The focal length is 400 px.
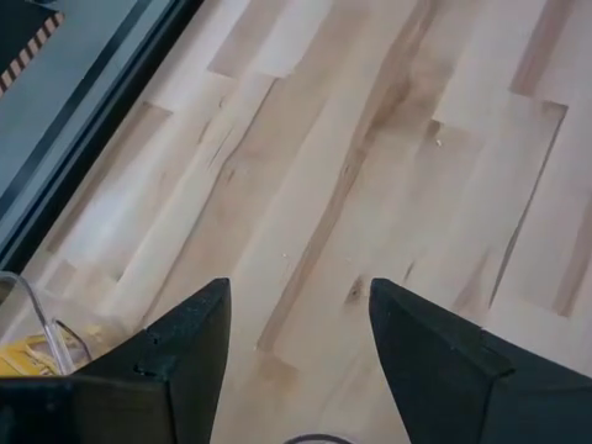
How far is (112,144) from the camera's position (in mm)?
383

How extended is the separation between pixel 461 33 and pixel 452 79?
0.158ft

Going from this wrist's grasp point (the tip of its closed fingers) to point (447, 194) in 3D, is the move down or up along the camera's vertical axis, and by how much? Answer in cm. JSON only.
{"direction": "up", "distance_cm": 4.1}

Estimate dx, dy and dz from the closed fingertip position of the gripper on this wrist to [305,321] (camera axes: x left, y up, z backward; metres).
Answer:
(-0.005, -0.053, -0.184)

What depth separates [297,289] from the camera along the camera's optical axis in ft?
0.99

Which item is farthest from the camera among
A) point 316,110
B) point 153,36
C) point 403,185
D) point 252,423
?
point 153,36

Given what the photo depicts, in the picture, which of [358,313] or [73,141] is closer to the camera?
[358,313]

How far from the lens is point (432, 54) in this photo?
1.159ft

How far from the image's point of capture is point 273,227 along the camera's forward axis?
32.3 cm

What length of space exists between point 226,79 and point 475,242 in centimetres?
26.4

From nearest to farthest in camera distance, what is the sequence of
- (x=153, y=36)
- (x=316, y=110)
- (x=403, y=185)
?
1. (x=403, y=185)
2. (x=316, y=110)
3. (x=153, y=36)

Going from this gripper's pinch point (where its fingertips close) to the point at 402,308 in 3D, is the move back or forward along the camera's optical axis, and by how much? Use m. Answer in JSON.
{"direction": "back", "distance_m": 0.024}

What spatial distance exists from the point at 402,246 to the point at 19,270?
0.34 metres

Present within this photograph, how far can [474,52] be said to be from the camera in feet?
1.14

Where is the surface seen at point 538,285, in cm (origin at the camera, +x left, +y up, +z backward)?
(-16.0, -4.2, -27.6)

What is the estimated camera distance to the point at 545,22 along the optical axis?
0.34 meters

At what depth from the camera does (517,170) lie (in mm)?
306

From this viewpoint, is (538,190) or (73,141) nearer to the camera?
(538,190)

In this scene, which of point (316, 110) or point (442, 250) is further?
point (316, 110)

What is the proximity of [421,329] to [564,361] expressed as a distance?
238mm

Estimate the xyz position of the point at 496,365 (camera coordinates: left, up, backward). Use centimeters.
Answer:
(-3.1, -2.2, -6.3)

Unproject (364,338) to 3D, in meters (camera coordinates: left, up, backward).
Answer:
(-0.047, -0.082, -0.283)

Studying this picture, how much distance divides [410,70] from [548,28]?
112 mm

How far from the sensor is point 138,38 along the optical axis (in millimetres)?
412

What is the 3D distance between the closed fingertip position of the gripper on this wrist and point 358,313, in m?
0.19

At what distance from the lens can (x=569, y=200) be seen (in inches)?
11.49

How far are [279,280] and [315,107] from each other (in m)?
0.16
